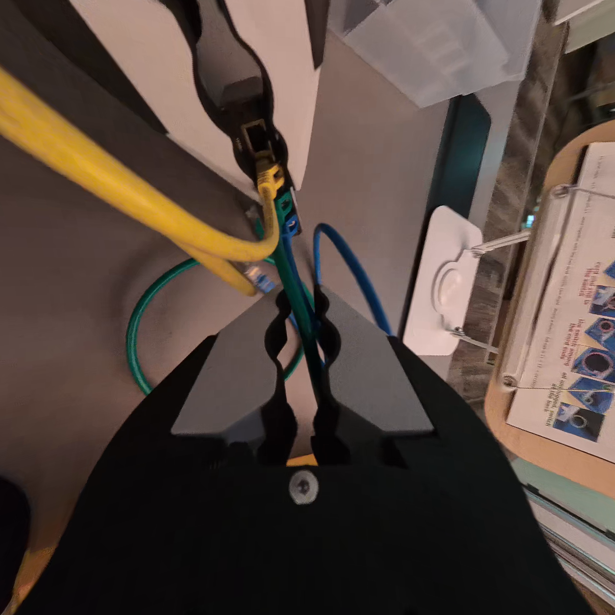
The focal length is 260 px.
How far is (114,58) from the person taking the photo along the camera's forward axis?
0.278 ft

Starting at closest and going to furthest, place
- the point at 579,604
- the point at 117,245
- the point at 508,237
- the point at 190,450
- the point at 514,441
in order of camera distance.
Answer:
1. the point at 579,604
2. the point at 190,450
3. the point at 117,245
4. the point at 514,441
5. the point at 508,237

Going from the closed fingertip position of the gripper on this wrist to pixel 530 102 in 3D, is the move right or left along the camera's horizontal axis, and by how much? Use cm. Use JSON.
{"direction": "right", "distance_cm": 176.9}

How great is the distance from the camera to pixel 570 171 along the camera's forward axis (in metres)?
0.26

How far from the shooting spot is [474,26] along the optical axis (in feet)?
0.67

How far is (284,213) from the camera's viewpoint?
16.0 centimetres

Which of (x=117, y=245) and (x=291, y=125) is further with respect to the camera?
(x=117, y=245)

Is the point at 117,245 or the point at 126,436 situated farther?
the point at 117,245

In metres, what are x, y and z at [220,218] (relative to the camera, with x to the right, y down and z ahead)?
(-0.072, -0.074, 0.214)

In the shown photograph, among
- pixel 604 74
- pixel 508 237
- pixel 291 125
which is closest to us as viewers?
pixel 291 125

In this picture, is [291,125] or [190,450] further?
[291,125]

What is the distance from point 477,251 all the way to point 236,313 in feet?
1.28

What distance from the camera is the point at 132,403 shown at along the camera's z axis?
202mm

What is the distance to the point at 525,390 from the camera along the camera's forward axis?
0.26 m

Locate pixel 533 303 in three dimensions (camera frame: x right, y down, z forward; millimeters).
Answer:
(222, -4, 253)

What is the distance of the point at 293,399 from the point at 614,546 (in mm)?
4231

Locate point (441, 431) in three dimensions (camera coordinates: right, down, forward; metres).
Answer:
(0.033, 0.031, 0.064)

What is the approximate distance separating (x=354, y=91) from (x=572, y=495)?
4.71 meters

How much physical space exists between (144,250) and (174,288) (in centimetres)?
3.4

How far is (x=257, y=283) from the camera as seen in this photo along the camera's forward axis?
235 millimetres

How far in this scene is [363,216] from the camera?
0.983 ft

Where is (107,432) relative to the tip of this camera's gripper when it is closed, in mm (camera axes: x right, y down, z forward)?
(-150, 107, 42)

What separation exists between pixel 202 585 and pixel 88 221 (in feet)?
0.68

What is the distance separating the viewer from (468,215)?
42.5 cm

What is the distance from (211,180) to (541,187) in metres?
3.38

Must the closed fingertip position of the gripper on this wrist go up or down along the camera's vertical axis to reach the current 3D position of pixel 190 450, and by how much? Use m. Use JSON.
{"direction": "down", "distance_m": 0.045}

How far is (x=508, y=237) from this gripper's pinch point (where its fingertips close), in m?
0.33
